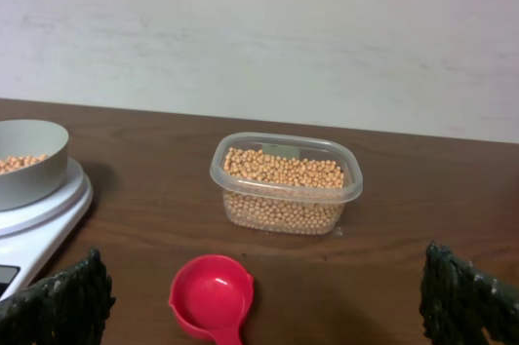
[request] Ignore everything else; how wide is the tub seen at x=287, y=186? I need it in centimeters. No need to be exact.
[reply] Roughly 15 cm.
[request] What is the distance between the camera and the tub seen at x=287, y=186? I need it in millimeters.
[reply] Roughly 302 mm.
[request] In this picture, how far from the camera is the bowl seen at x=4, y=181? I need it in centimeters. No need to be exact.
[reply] Roughly 26 cm.
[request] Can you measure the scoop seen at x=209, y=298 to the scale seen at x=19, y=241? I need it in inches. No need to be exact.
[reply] Roughly 7 in.
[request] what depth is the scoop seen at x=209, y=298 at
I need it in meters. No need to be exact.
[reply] Roughly 0.26 m.
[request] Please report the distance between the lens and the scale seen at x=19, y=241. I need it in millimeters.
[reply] Roughly 285 mm.
